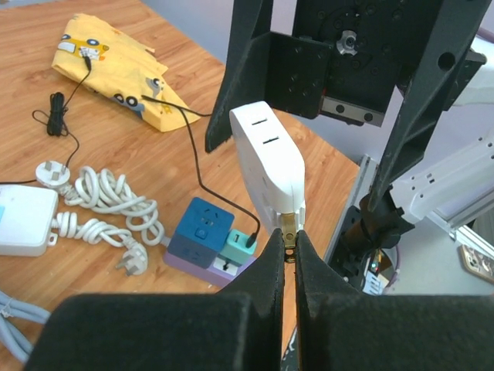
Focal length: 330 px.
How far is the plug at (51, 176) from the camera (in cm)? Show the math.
Physical size ~ 3.4 cm
Edge pixels: (48, 187), (57, 161)
Size in the image = sqrt((57 - 48)**2 + (187 - 161)**2) = 28 px
Distance = focal length * physical size / size in the image = 330 * 3.4 / 28 = 40.1 cm
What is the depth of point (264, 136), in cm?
13.9
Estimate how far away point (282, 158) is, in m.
0.13
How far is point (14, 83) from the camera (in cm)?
49.6
